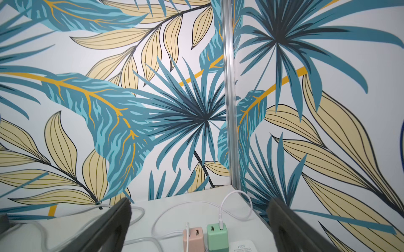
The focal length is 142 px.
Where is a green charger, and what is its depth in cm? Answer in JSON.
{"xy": [217, 236], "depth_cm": 28.1}
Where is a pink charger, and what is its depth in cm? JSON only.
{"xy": [193, 239], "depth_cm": 27.3}
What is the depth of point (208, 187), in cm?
62.1
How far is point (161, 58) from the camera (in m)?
0.552
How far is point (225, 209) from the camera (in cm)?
45.9
